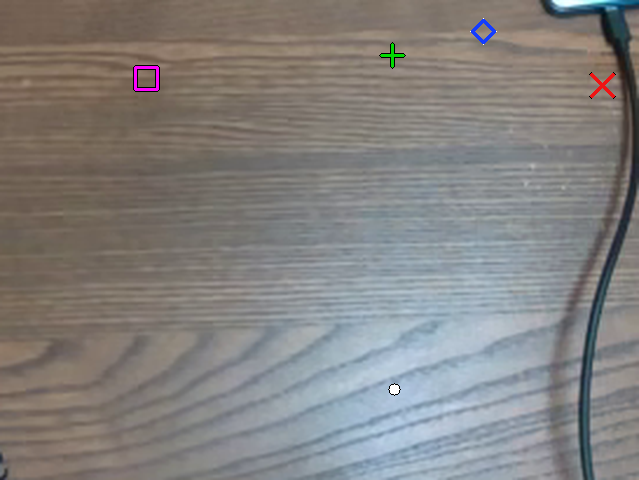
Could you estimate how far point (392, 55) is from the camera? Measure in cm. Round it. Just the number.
42
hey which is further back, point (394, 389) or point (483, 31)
point (483, 31)
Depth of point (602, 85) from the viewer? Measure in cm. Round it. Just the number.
41
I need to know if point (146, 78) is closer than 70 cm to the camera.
yes
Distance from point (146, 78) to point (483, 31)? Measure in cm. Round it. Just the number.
19
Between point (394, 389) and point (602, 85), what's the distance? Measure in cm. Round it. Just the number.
21
